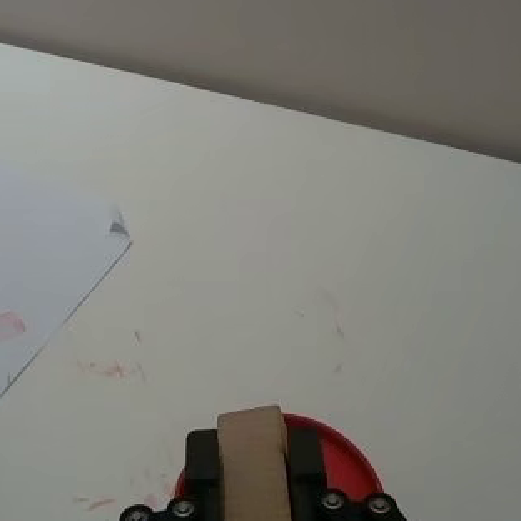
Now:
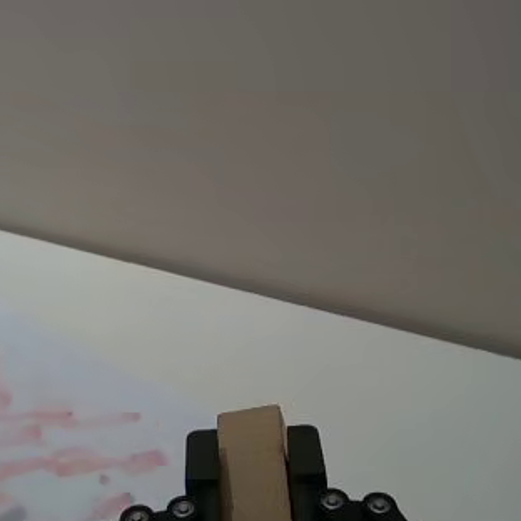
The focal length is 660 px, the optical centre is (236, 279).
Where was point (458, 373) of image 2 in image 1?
[320, 140]
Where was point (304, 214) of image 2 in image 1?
out of view
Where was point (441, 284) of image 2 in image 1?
[305, 43]
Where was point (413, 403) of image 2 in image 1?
[273, 168]
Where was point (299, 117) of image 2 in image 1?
out of view
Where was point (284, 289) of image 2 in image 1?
[130, 63]
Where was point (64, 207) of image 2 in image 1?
out of view
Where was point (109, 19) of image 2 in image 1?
out of view
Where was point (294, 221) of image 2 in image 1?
out of view
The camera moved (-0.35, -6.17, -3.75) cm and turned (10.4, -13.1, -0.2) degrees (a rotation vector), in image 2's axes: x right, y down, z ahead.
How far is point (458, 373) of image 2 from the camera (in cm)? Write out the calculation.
In image 1: (320, 140)
Lens distortion: small
With the camera's turn undone = (320, 140) rotated by (-10.4, 13.1, 0.2) degrees = (478, 259)
Parallax in y = 259 − 373 = -114 px
Pixels from centre = 259 − 279 = -20 px
Depth = (focal length × move down − pixels from centre × move ahead) / parallax = (660 × (-6.17) − (-20) × (-3.75)) / (-114) = (-4072.2 − 75) / (-114) = -4147.2 / (-114) = 36.4 cm
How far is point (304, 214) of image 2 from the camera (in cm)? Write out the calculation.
In image 1: out of view, so can't triangulate
Depth ≈ 39.4 cm
